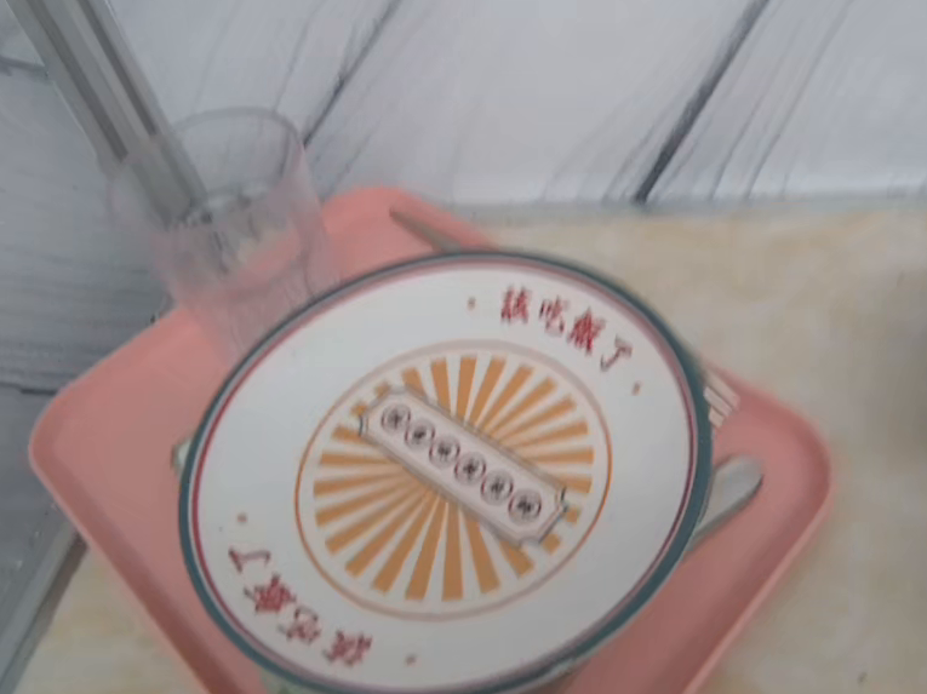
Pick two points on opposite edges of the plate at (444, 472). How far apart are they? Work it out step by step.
Physical size ~ 18.3 cm
Edges: (260, 665), (630, 295)
Size in the image = sqrt((630 - 260)**2 + (665 - 295)**2) = 523 px
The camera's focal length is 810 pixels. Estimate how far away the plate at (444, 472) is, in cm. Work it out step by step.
Distance = focal length * physical size / size in the image = 810 * 18.3 / 523 = 28.3 cm
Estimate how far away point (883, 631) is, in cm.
26.5
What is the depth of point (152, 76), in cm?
44.5
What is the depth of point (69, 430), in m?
0.37
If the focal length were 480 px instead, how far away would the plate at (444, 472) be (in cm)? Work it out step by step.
Distance = focal length * physical size / size in the image = 480 * 18.3 / 523 = 16.8 cm
